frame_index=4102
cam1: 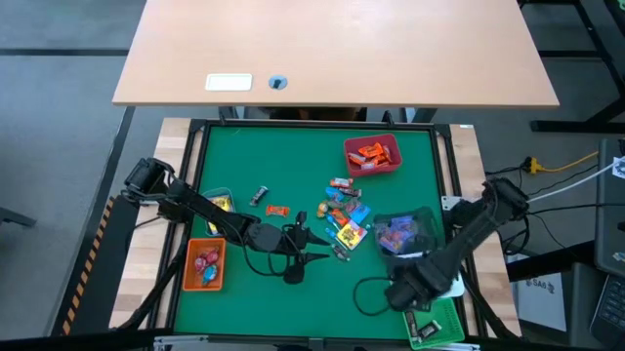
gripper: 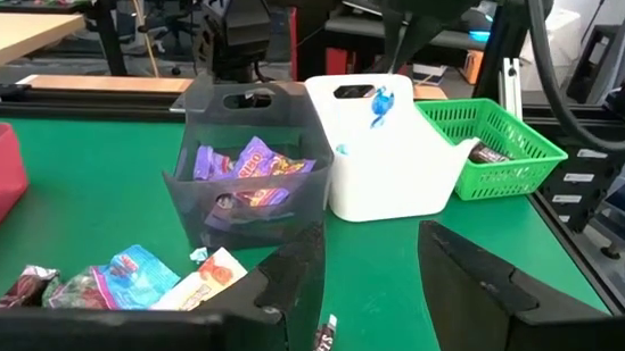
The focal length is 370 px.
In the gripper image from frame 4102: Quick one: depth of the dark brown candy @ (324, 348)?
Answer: 23.7 cm.
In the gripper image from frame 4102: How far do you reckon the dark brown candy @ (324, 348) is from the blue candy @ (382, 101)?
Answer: 32.2 cm.
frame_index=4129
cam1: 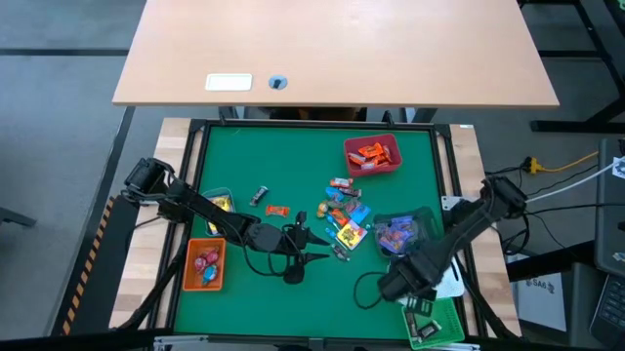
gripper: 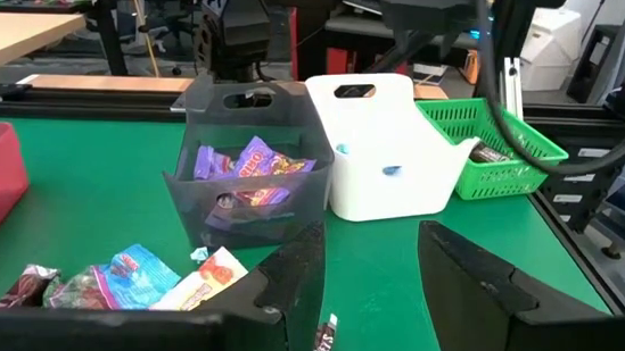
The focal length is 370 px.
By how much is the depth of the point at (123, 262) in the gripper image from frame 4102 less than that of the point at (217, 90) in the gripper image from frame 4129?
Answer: 14.0 cm.
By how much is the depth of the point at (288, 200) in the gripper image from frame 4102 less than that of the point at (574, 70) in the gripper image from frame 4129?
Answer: 245.9 cm.
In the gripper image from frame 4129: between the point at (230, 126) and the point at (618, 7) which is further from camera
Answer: The point at (618, 7).
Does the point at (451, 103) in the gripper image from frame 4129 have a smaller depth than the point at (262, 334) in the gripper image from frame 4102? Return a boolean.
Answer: False
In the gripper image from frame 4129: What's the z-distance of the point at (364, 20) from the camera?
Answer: 79.8 cm.
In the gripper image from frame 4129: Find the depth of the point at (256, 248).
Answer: 33.2 cm.
